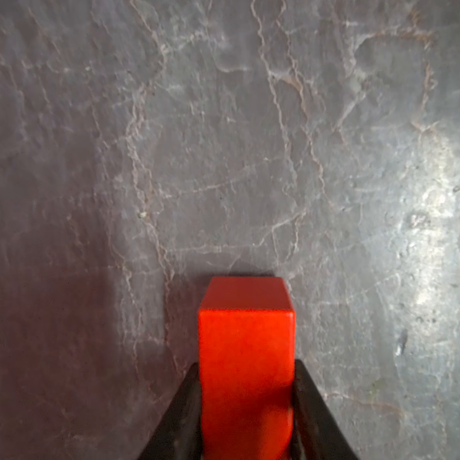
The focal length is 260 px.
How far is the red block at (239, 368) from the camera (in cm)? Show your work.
Actual size ≈ 2.9 cm
Edge pixels: (199, 368), (293, 368)
Size in the image = 293 - 199 = 94 px
Depth = focal length · actual size / size in the image = 260 · 2.9 / 94 = 8.0 cm
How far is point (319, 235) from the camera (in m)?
0.10
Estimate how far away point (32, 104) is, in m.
0.11
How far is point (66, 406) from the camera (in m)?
0.12
